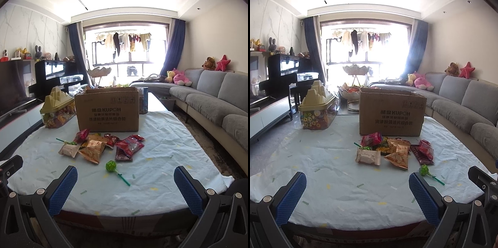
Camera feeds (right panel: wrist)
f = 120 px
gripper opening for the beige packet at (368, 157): 3.5 centimetres.
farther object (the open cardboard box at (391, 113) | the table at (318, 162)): The open cardboard box.
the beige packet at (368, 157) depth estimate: 29.7 centimetres.
